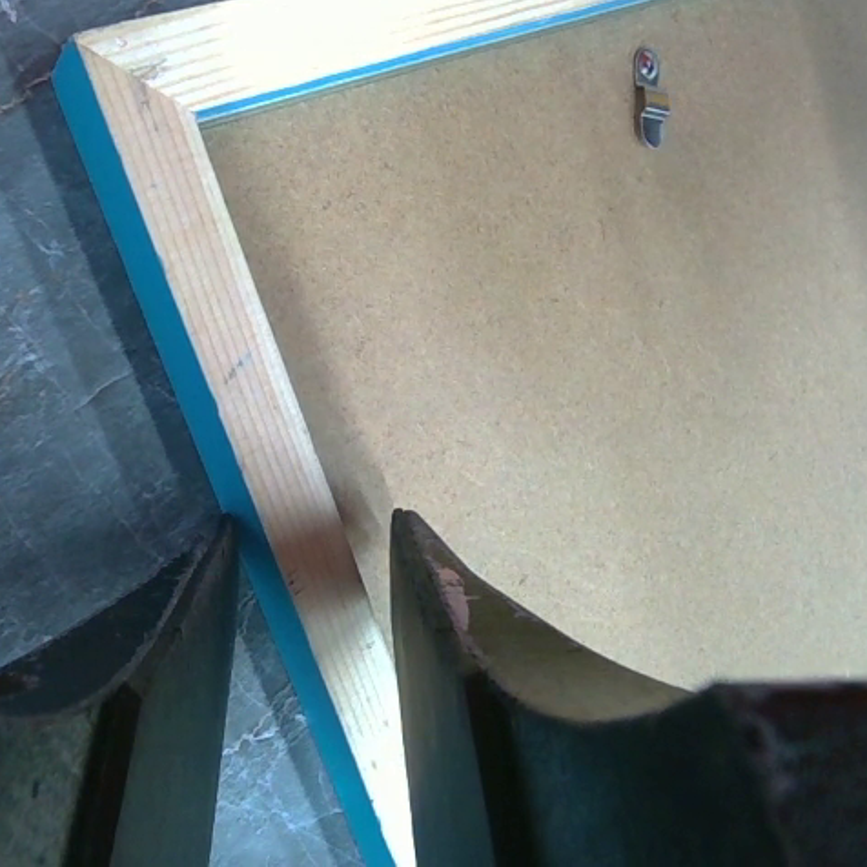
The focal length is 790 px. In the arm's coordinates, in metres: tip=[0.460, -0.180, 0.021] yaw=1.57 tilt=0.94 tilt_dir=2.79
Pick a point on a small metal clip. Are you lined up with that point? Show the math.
Small metal clip: at (652, 102)
Spot straight below the gripper: (310, 530)
Error right in the image ~ 0.084 m
Error up in the image ~ 0.093 m
Image right, in the arm's axes = (cos(yaw), sin(yaw)) = (cos(1.57), sin(1.57)) = (0.001, 1.000)
Image up, in the arm's axes = (-sin(yaw), cos(yaw)) = (-1.000, 0.001)
Move = error right * image right + error up * image up = 0.084 * (0.001, 1.000) + 0.093 * (-1.000, 0.001) = (-0.093, 0.084) m
Goal = tip + move = (0.460, -0.180) + (-0.093, 0.084) = (0.367, -0.096) m
Distance to move = sqrt((-0.093)**2 + 0.084**2) = 0.125 m
Lined up (within 0.02 m)? 0.125 >= 0.02, so no
